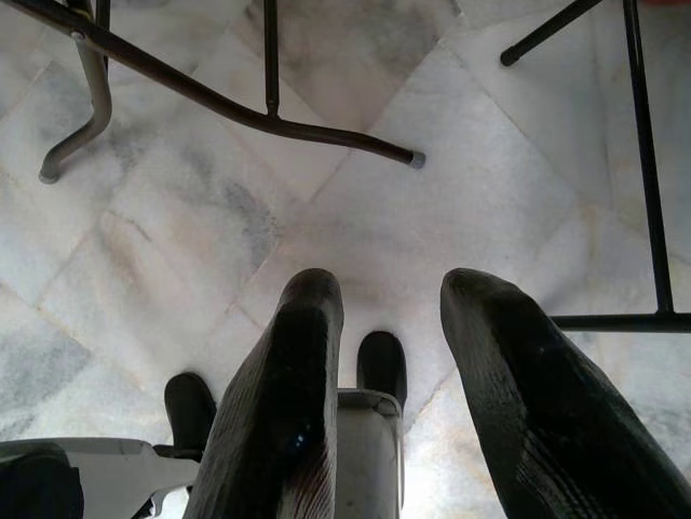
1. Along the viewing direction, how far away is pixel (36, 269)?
Pixel (36, 269) sits about 726 mm away.
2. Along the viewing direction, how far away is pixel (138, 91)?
Pixel (138, 91) sits about 754 mm away.
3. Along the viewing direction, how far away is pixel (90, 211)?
Pixel (90, 211) sits about 730 mm away.
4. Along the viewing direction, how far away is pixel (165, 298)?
Pixel (165, 298) sits about 694 mm away.
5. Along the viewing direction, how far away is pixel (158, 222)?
Pixel (158, 222) sits about 713 mm away.
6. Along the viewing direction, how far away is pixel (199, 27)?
Pixel (199, 27) sits about 769 mm away.
